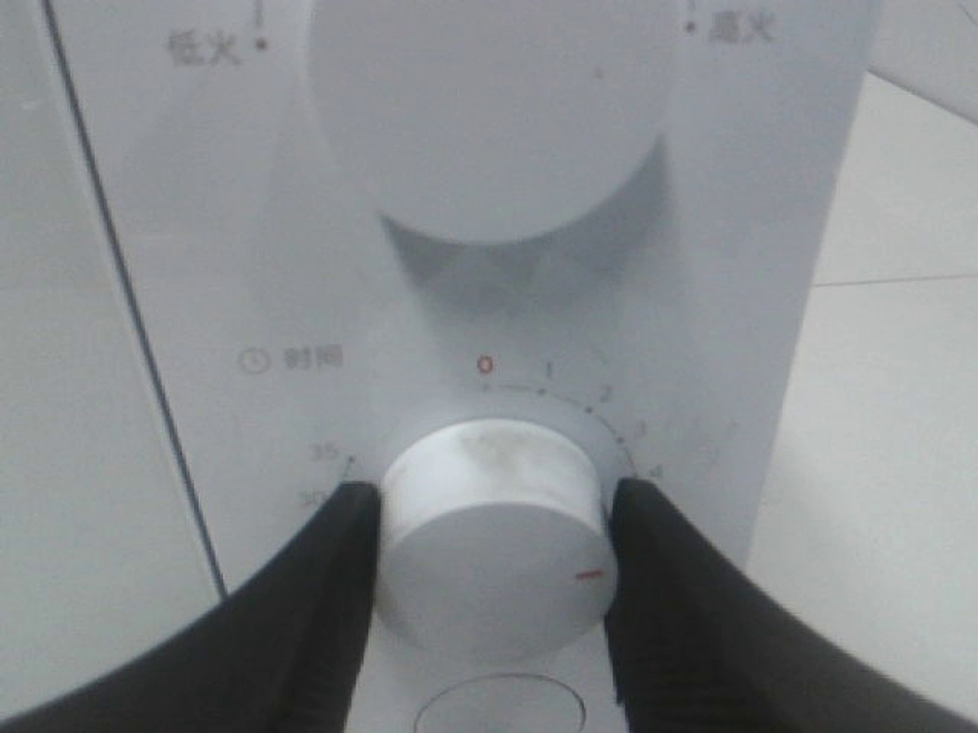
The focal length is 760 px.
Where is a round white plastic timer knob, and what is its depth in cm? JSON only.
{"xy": [497, 564], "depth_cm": 10.7}
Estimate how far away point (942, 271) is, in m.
0.414
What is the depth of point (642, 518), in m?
0.106
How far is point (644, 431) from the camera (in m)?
0.118
